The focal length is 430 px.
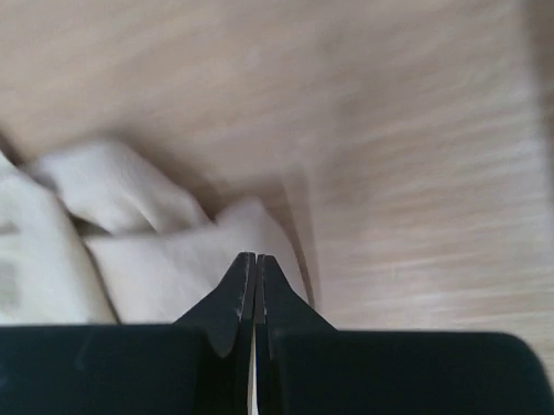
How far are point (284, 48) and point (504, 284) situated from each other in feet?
0.388

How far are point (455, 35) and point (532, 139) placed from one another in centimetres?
4.2

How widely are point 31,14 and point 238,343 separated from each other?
0.644 ft

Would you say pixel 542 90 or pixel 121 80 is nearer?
pixel 542 90

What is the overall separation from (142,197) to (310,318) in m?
0.128

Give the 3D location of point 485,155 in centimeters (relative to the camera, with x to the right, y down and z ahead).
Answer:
(7.1, -1.8, 14.8)

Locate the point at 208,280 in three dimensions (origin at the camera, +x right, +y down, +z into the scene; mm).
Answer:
(-32, 34, 198)

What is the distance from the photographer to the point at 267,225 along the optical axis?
18.1cm

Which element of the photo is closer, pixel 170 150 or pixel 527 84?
pixel 527 84

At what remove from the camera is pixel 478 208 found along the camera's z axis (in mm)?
154

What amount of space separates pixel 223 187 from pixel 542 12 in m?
0.127

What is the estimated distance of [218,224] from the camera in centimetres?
18.9

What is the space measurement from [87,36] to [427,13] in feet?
0.461

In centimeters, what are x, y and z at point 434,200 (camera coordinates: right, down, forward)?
(5.7, -0.2, 15.8)

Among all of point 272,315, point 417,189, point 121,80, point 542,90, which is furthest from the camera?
point 121,80

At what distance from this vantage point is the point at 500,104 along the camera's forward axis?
14.2cm

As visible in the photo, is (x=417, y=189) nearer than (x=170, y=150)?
Yes

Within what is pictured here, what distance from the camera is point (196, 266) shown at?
19.8cm

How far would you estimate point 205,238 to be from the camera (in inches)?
7.53

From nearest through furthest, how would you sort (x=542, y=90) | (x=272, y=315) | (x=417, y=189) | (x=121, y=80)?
(x=272, y=315) < (x=542, y=90) < (x=417, y=189) < (x=121, y=80)

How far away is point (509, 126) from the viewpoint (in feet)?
0.470

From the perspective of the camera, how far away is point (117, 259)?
0.214 m

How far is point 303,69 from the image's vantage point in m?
0.160
